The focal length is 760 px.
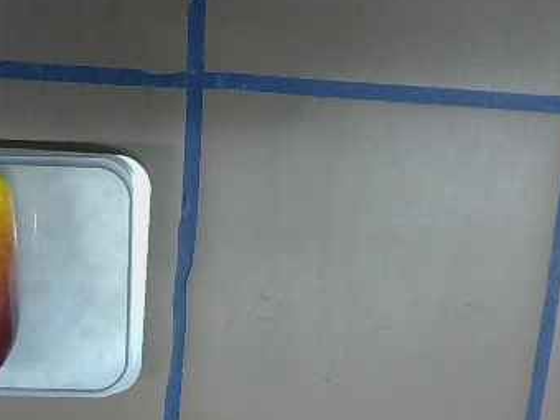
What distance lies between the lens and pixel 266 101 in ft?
1.522

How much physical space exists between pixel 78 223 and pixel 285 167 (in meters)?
0.131

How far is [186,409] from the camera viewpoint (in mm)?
491

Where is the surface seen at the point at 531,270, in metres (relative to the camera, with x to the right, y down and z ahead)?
(0.159, 0.039, 0.502)

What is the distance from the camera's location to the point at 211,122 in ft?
1.517

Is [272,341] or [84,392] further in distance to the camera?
[272,341]

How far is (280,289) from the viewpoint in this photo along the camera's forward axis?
19.08 inches

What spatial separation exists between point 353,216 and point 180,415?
170 millimetres

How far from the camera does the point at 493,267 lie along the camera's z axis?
499mm

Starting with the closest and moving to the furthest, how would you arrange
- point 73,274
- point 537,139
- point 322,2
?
point 73,274 → point 322,2 → point 537,139

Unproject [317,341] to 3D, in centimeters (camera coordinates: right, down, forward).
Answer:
(2.3, 8.4, 49.3)

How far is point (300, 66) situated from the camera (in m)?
0.463

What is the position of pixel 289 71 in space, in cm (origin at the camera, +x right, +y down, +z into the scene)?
(0.5, -8.4, 46.3)

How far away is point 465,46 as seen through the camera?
473 mm

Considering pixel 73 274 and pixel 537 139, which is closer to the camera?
pixel 73 274

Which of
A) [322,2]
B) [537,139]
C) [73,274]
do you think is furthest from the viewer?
[537,139]

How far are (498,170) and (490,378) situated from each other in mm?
136

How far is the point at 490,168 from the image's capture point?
1.599ft

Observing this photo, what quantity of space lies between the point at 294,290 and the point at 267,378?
0.060 meters

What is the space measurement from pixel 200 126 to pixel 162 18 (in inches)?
2.65

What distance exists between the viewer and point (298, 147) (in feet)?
1.546

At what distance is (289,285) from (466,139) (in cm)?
14.2

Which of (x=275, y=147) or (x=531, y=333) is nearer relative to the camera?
(x=275, y=147)
